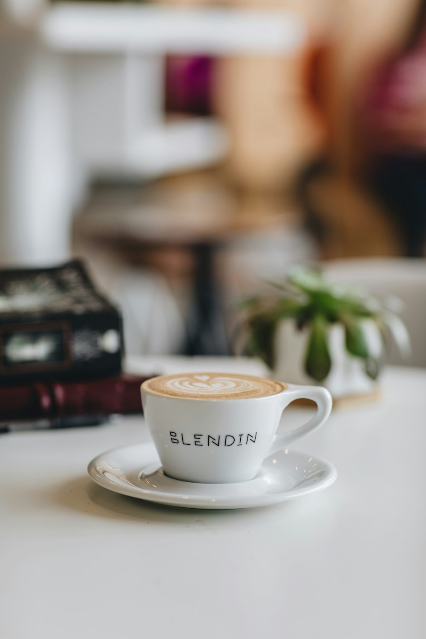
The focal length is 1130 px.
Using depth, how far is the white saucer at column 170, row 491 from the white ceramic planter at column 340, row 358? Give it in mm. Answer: 337 mm
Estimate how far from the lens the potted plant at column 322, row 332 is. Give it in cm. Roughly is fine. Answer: 96 cm
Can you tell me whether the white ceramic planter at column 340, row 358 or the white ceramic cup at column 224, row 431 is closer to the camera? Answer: The white ceramic cup
